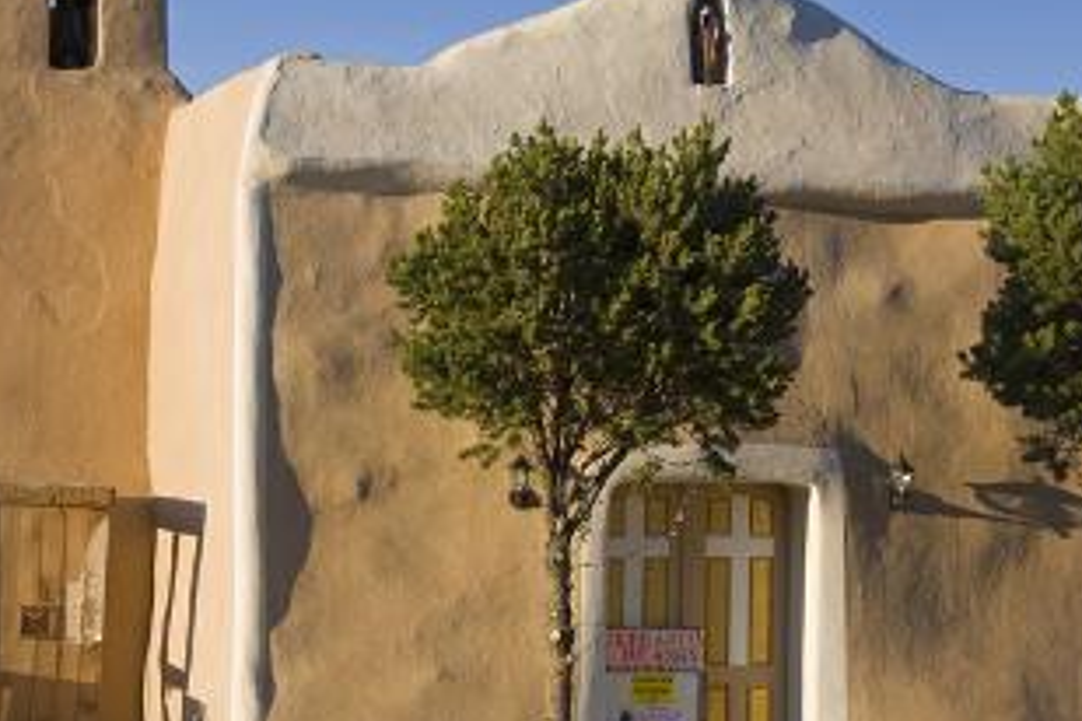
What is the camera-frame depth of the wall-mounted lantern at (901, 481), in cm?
1279.7
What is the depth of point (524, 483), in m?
11.438
